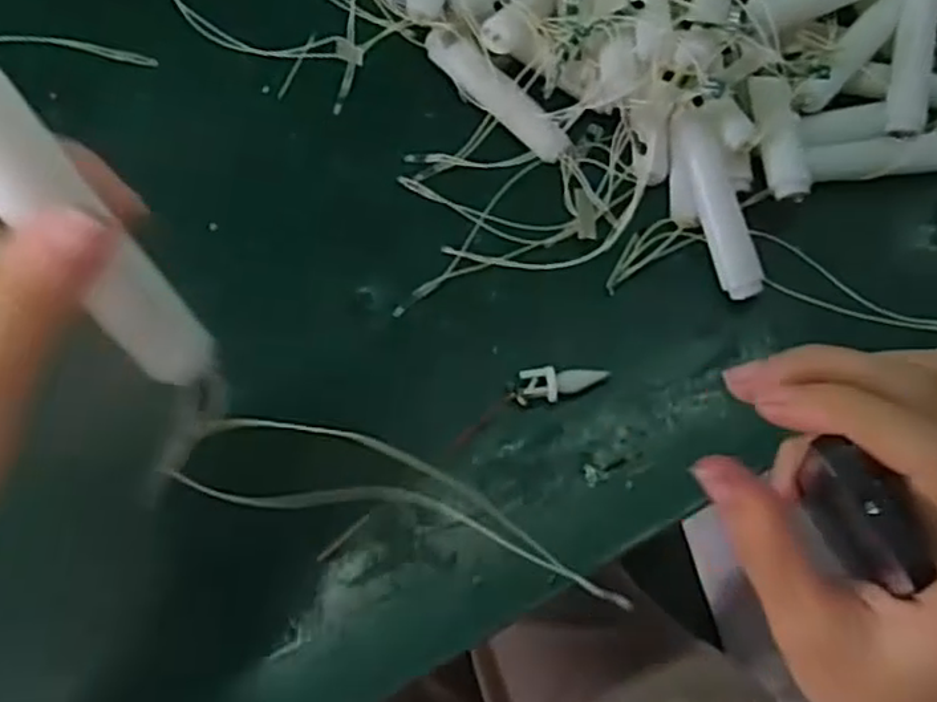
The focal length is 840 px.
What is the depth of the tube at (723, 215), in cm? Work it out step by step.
Endpoints: (686, 106), (748, 298)
True size ~ 9.1 cm
Apparent size = sqrt((748 - 686)**2 + (298 - 106)**2) = 202 px
Depth = focal length * true size / apparent size = 840 * 9.1 / 202 = 37.8 cm
